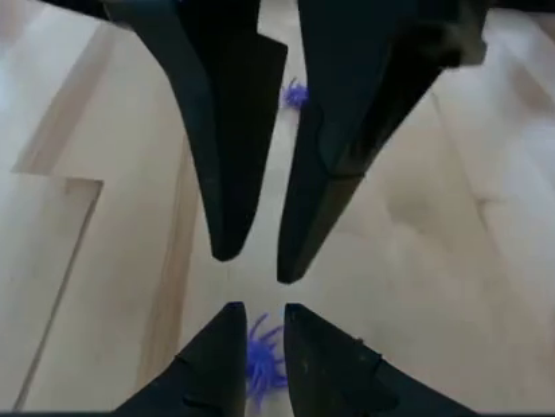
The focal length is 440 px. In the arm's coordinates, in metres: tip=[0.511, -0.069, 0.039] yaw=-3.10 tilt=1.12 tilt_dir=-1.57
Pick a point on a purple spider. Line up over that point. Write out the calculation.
Purple spider: pixel (266, 378)
Going straight down, the gripper lands at: (247, 392)
Error right in the image ≈ 0.006 m
Error up in the image ≈ 0.005 m
Image right, in the arm's axes = (cos(yaw), sin(yaw)) = (cos(-3.10), sin(-3.10)) = (-0.999, -0.042)
Image up, in the arm's axes = (-sin(yaw), cos(yaw)) = (0.042, -0.999)
Move = error right * image right + error up * image up = 0.006 * (-0.999, -0.042) + 0.005 * (0.042, -0.999) = (-0.006, -0.005) m
Goal = tip + move = (0.511, -0.069) + (-0.006, -0.005) = (0.505, -0.074) m
Length of the move = sqrt((-0.006)^2 + (-0.005)^2) = 0.008 m
Lined up before moving (within 0.02 m)? 0.008 < 0.02, so yes
